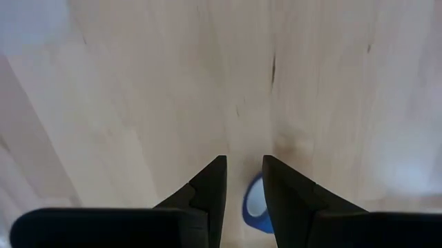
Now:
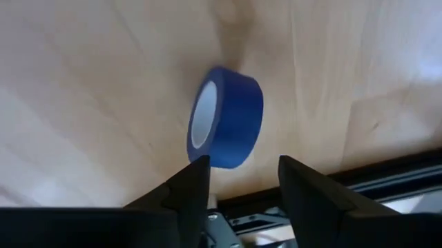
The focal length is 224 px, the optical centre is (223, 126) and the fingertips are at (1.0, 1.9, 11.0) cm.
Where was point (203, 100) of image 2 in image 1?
[254, 195]
